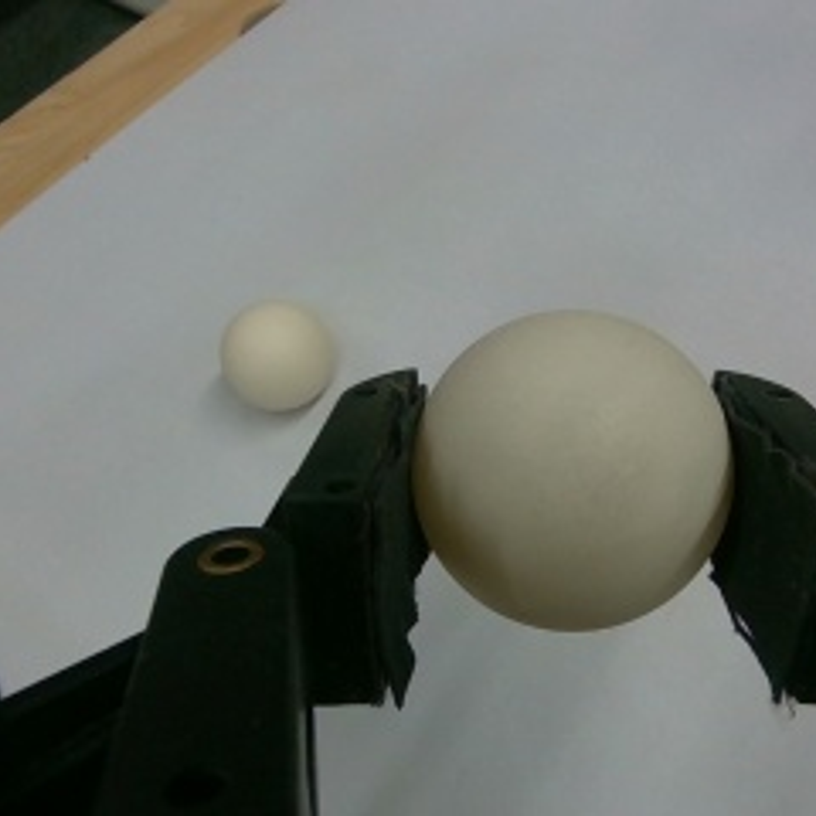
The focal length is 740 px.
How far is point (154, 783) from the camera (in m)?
0.047
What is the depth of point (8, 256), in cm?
33.1
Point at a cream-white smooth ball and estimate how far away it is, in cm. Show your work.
Location: (277, 348)
Endpoints: (222, 357), (334, 357)
Apparent size = 334 - 222 = 112 px
Actual size ≈ 3.8 cm
Distance from the camera = focal length * actual size / apparent size = 740 * 3.8 / 112 = 25.1 cm
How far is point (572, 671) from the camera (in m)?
0.226
